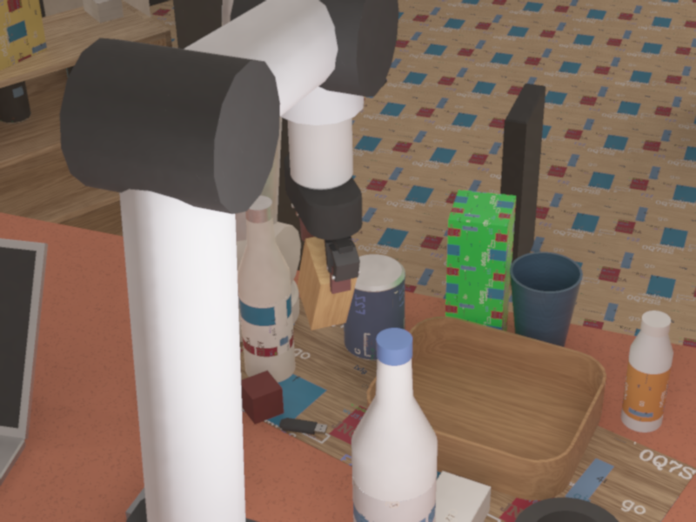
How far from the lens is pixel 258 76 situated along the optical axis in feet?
2.558

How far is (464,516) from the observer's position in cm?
120.5

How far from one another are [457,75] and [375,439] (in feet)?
10.531

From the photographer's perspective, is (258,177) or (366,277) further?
(366,277)

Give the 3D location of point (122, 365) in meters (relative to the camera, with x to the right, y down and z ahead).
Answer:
(-0.272, 0.126, 1.470)

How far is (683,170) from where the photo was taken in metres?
3.586

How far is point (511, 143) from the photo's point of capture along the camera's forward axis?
2.893 meters

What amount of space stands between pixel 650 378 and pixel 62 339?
2.333 ft

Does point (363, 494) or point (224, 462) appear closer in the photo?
point (224, 462)

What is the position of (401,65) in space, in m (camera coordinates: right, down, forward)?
(0.185, -0.675, 4.213)

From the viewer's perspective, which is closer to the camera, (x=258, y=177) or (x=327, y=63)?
(x=258, y=177)

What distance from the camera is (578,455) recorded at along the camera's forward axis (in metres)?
1.296

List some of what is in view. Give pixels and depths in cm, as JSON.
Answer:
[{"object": "plug", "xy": [303, 426], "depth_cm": 135.9}]

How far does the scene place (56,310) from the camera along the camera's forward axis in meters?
1.567

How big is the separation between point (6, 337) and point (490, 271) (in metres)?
0.549

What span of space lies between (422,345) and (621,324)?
1629 millimetres

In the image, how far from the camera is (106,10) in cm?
248.6

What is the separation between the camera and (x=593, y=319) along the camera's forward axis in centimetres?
299.7
